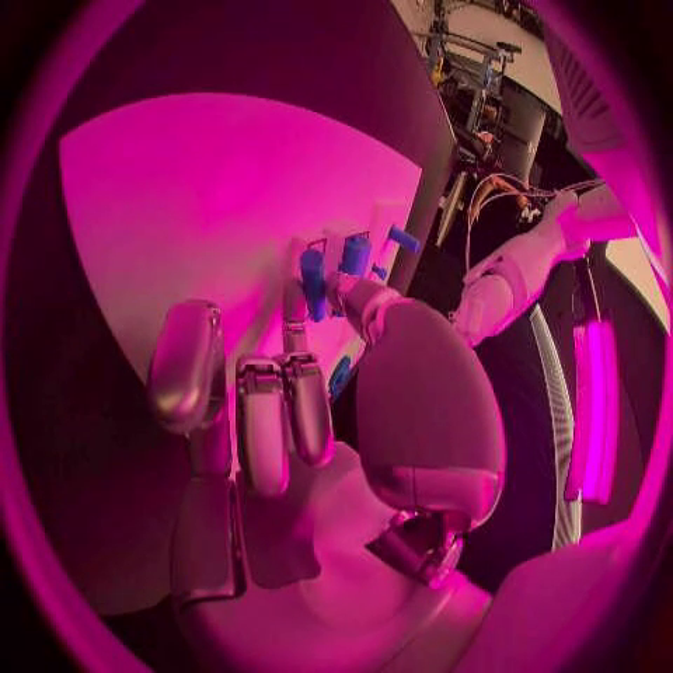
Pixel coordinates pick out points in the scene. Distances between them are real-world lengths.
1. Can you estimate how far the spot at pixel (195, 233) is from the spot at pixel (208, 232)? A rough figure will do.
My estimate is 6 millimeters.
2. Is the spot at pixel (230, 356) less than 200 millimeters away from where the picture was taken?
yes
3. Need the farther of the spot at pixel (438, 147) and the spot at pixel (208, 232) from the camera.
The spot at pixel (438, 147), it's more distant.
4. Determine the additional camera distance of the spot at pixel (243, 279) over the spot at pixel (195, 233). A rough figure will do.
by 35 millimeters
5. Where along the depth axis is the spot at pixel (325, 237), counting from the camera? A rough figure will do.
Roughly 126 millimeters from the viewpoint.
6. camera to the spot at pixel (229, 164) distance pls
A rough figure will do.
Depth: 64 millimeters.
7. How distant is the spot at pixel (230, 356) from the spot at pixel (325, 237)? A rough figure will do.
94 millimeters
